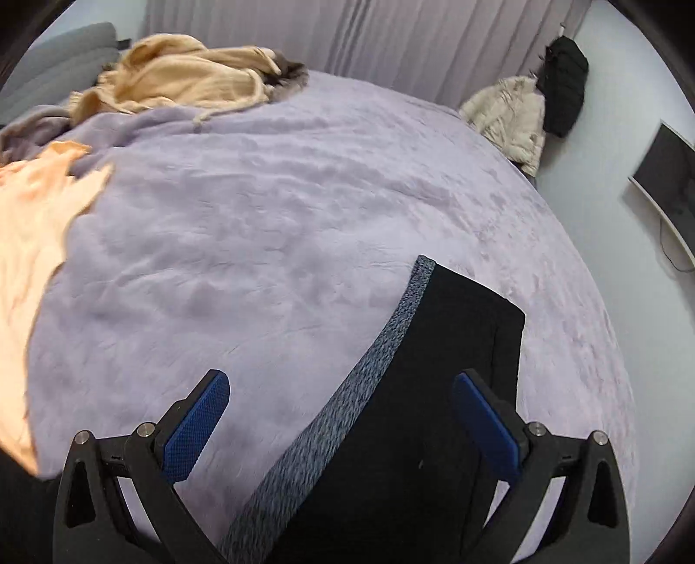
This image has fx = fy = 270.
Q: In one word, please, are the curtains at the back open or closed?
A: Closed
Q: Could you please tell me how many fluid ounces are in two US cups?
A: Two US cups contain 16 US fluid ounces.
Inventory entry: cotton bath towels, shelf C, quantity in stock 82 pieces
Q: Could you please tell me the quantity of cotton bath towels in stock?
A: There are 82 pieces in stock.
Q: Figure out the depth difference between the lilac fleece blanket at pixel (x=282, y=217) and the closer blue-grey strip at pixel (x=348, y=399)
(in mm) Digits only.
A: 87
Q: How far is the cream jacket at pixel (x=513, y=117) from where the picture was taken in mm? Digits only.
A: 1107
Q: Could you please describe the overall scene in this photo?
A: A bed covered with a soft lilac blanket has several pieces of cloth on it, including a black item with a blue-grey strip and some tan and peach fabric. Grey curtains hang in the background, and a cream jacket and a black item hang near the wall on the right. Two gripper fingers with blue pads are visible at the bottom.
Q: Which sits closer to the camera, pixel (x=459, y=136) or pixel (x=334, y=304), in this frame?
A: pixel (x=334, y=304)
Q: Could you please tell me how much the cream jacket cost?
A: I'm sorry, but I can't tell the jacket's price from the photo.
